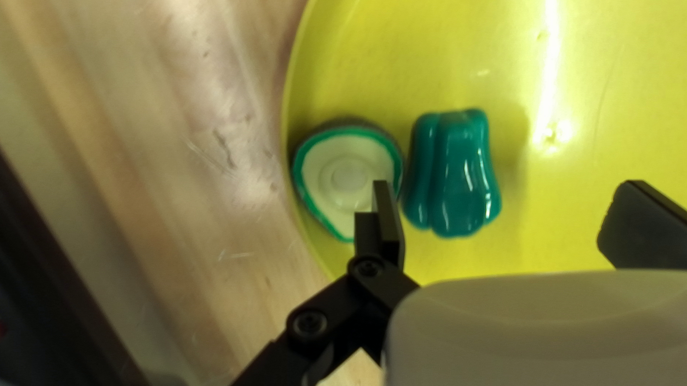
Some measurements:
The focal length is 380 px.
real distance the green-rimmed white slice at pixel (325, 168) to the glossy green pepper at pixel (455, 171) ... 5.6 centimetres
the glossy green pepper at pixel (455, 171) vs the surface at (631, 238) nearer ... the surface at (631, 238)
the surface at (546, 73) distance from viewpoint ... 16.8 centimetres
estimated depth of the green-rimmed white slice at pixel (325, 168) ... 16.6 centimetres
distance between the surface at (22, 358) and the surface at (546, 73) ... 27.1 centimetres
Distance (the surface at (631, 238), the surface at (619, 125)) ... 7.2 centimetres
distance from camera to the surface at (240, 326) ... 24.6 centimetres
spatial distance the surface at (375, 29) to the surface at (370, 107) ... 3.3 centimetres
